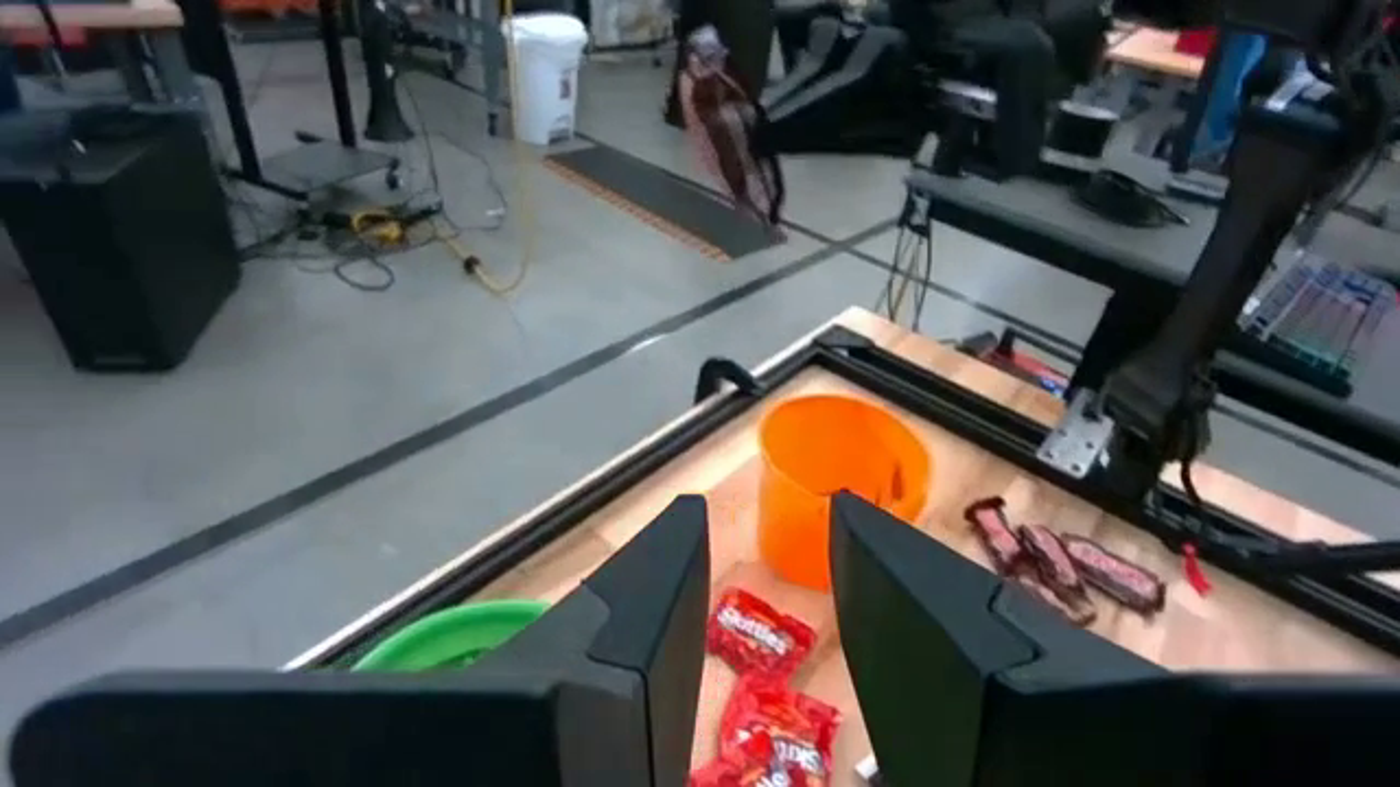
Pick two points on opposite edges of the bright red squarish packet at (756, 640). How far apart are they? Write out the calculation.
Actual size ~ 5.8 cm
Edge pixels: (739, 672), (773, 609)
Size in pixels = sqrt((773 - 739)**2 + (672 - 609)**2) = 72 px
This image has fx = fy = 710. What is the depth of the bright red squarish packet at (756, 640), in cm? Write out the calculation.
Depth = focal length * actual size / size in pixels = 710 * 5.8 / 72 = 57.2 cm
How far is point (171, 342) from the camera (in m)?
2.078
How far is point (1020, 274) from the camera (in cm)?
332.8
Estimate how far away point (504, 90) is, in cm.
409.4
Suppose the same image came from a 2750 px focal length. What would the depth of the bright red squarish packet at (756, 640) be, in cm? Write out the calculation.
Depth = focal length * actual size / size in pixels = 2750 * 5.8 / 72 = 221.5 cm
